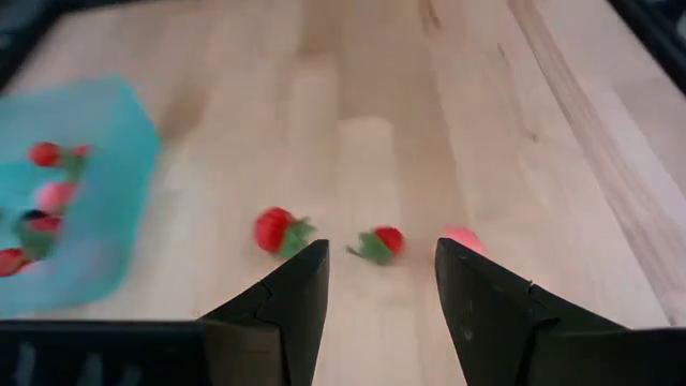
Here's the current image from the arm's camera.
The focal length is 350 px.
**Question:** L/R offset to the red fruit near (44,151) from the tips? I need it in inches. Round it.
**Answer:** left 12in

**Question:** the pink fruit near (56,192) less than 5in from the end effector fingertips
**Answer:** no

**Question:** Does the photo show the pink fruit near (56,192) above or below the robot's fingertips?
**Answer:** above

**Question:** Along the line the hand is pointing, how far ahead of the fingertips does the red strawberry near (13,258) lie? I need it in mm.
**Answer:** 76mm

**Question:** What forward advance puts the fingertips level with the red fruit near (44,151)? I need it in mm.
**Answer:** 231mm

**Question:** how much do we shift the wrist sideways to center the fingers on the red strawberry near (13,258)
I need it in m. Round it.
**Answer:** left 0.20m

